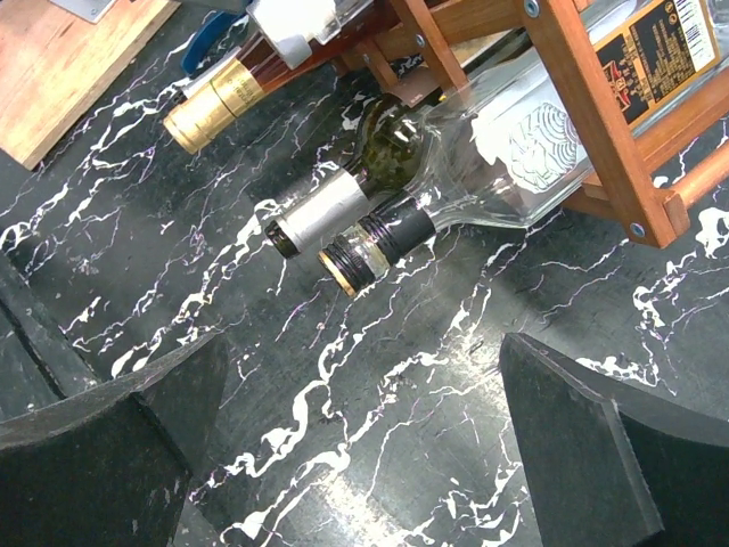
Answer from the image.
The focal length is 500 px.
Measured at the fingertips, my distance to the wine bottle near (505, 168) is 11.9 cm.
